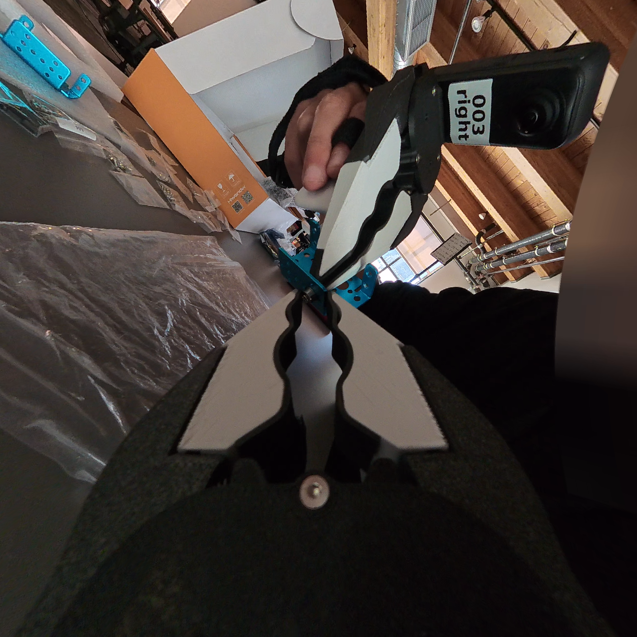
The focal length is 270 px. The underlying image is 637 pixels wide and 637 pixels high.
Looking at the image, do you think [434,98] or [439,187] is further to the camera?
[439,187]

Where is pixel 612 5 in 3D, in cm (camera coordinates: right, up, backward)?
(206.8, 220.1, -188.1)

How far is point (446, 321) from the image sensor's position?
37.6cm

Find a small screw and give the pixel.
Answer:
[308, 293]

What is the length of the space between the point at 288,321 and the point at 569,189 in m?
4.259

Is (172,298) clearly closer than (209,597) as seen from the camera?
No

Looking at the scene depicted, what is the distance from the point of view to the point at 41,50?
247mm

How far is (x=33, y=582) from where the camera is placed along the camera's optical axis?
8.4cm

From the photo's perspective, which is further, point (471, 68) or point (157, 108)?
point (157, 108)

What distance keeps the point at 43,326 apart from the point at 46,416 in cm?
4.7

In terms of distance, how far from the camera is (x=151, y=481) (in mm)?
56

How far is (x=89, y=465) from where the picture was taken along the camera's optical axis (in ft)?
0.371

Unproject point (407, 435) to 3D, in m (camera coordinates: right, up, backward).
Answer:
(0.022, -0.029, -0.066)

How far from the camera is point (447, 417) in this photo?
0.070 metres

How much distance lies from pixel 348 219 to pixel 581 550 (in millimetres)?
242

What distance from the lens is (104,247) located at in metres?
0.197

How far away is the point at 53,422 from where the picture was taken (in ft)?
0.368

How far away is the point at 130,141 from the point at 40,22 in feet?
0.640
